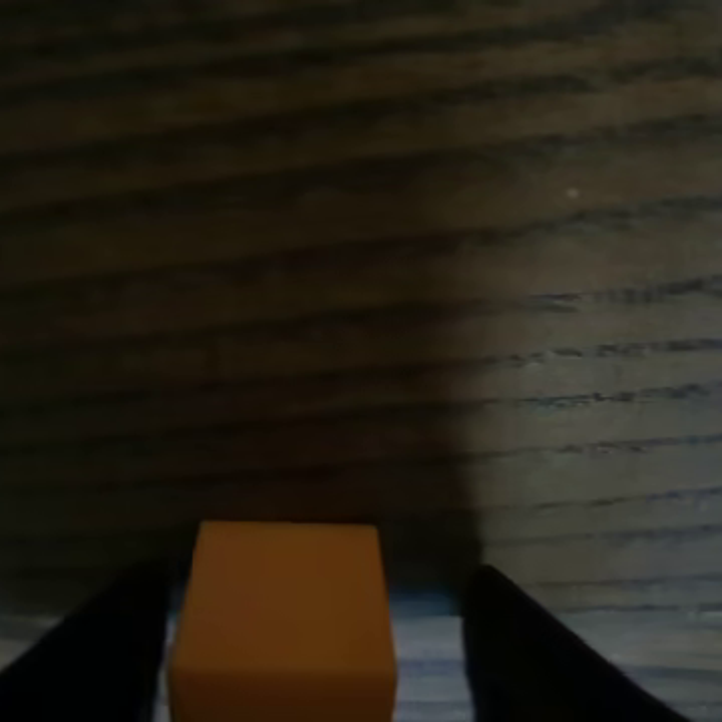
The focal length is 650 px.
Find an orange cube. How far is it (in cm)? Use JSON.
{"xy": [283, 644], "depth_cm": 7.3}
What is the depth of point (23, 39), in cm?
6.9
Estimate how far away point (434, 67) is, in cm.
7.0
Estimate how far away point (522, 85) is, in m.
0.07
